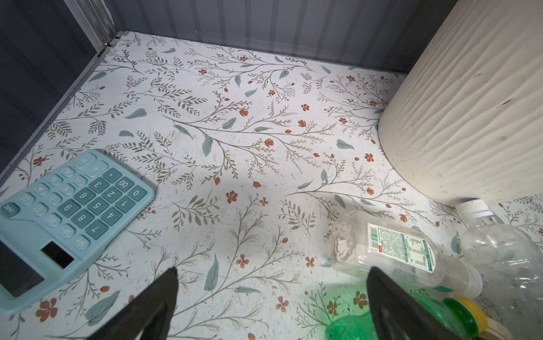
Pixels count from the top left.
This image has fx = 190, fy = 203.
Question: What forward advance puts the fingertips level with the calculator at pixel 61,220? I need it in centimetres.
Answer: Around 10.4 centimetres forward.

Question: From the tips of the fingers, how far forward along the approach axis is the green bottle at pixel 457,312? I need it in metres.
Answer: Approximately 0.049 metres.

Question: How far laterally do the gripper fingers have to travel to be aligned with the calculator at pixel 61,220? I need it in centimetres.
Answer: My estimate is 22.7 centimetres to the left.

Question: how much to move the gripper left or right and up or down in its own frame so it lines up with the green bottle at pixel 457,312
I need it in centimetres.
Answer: Move the gripper 18.9 centimetres to the right and 11.9 centimetres down.

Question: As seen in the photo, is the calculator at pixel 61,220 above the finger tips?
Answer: Yes.

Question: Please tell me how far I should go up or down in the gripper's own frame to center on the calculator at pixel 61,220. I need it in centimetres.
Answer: For the arm to point straight at the calculator at pixel 61,220, its up/down shift in the gripper's own frame is 5.1 centimetres down.

